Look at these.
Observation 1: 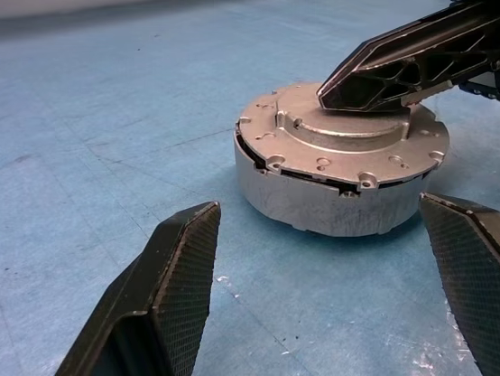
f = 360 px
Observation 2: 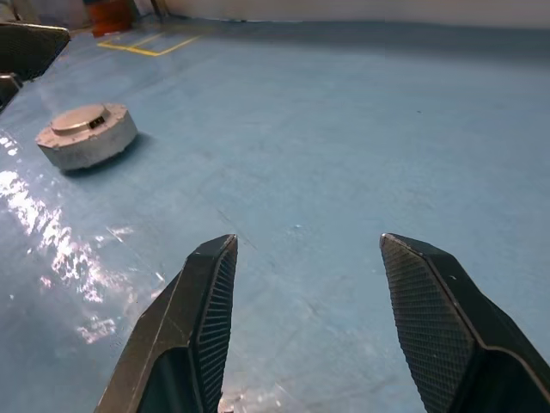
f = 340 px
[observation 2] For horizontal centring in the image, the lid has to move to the right.
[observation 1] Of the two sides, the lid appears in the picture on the right.
